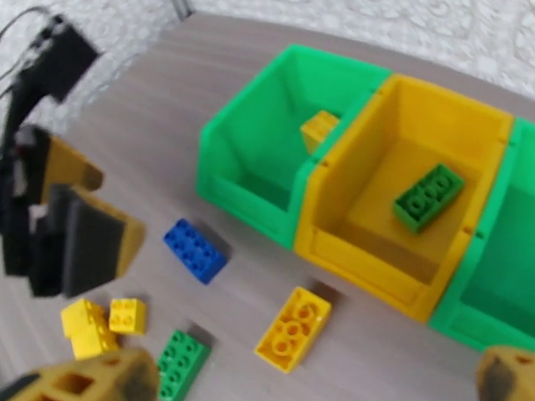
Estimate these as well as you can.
If a visual-servo error is the green lego located at (427, 196)'s pixel position minus the yellow lego located at (294, 327)'s, does the x part of that error point right or left? Answer: Right.
Viewed from the camera, which direction does the yellow lego located at (294, 327) move if it trades places with the green lego located at (427, 196): right or left? Answer: Right.
